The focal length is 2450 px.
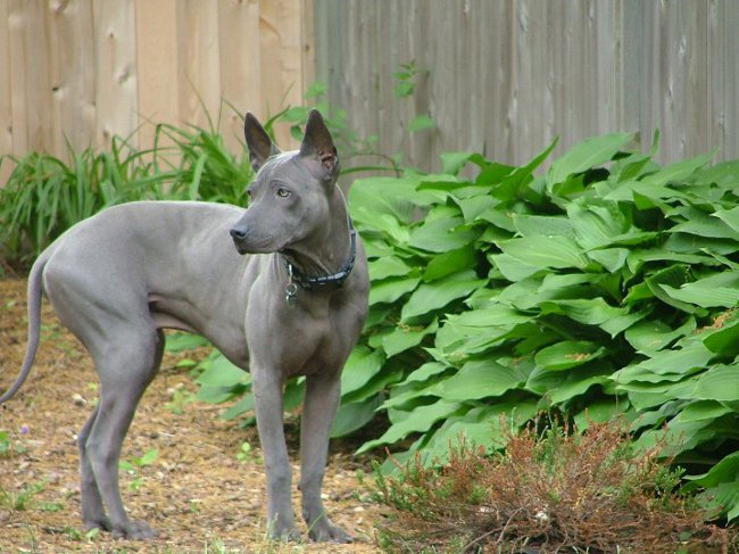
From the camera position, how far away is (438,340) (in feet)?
40.1

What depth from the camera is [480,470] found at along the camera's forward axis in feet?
29.4

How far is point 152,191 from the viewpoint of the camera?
17361mm

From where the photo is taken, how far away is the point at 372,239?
47.9 feet

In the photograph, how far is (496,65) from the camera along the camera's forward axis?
52.6 feet

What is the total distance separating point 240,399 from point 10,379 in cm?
150

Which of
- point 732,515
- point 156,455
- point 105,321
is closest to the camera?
point 732,515

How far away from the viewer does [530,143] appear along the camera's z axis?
51.0 feet

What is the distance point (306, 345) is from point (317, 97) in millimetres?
10056

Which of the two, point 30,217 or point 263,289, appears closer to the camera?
point 263,289

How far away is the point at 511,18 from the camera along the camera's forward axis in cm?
1577

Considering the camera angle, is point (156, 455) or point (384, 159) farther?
point (384, 159)

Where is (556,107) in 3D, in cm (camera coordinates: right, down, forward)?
(115, -104, 1502)

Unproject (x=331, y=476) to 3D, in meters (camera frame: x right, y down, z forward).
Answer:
(-0.19, 1.01, 12.50)

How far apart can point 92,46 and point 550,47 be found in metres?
5.23

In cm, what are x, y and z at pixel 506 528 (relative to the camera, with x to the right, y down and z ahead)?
(46, 84, 820)

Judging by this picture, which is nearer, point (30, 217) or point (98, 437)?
point (98, 437)

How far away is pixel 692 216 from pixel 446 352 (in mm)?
1421

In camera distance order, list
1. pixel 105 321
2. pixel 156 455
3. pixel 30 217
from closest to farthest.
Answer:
1. pixel 105 321
2. pixel 156 455
3. pixel 30 217

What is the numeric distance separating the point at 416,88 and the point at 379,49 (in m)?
0.85

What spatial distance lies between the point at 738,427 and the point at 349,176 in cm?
965

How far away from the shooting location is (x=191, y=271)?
10.5 meters

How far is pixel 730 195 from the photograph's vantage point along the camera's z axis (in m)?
12.0
